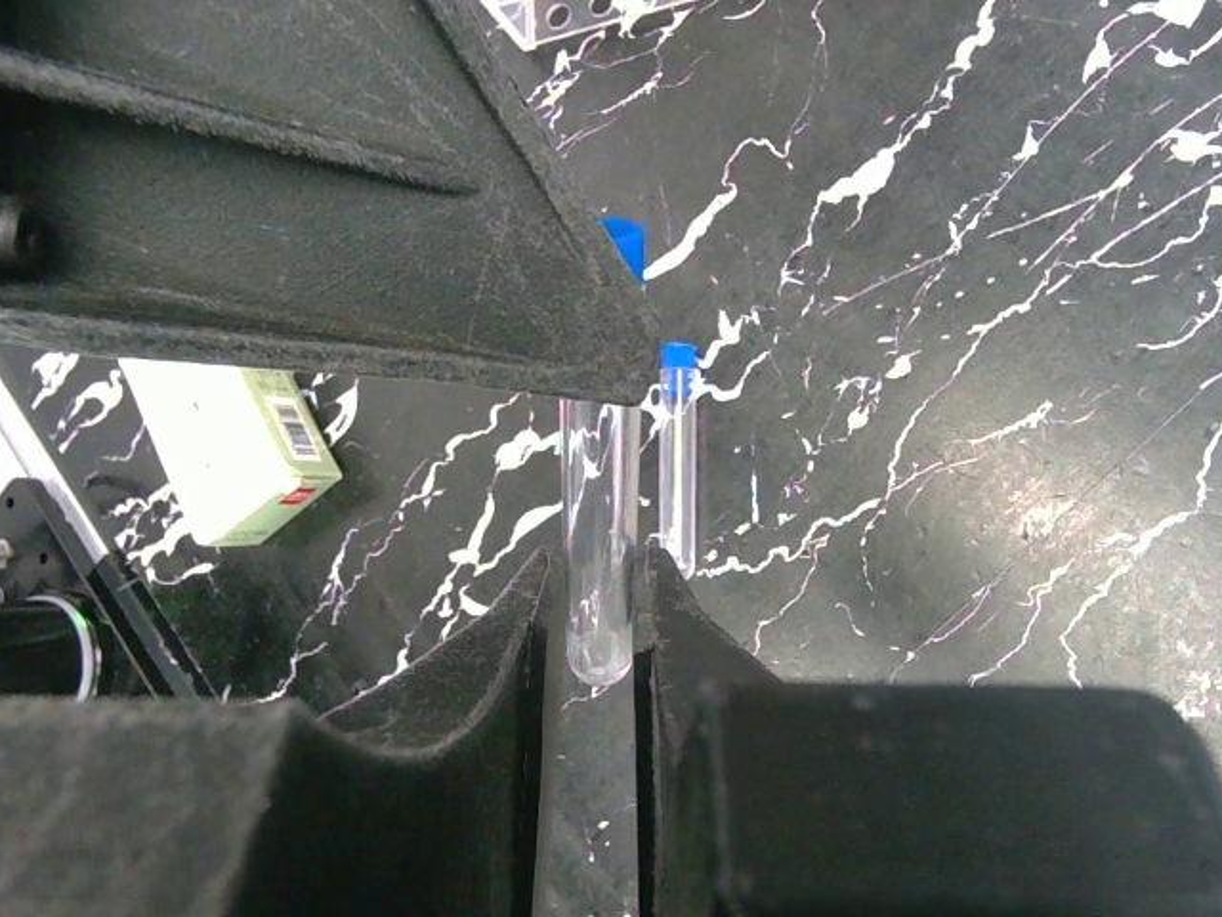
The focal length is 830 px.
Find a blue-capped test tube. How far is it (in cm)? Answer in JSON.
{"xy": [678, 358], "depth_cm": 30.2}
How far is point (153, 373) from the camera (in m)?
0.356
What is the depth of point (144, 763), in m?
0.032
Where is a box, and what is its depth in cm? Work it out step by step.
Pixel: (239, 440)
Endpoints: (163, 463), (303, 403)
Size in pixels = sqrt((303 - 163)**2 + (463 - 403)**2) = 152 px
True size ~ 6.3 cm
Depth = focal length * true size / size in pixels = 830 * 6.3 / 152 = 34.4 cm
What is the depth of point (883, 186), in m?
0.287
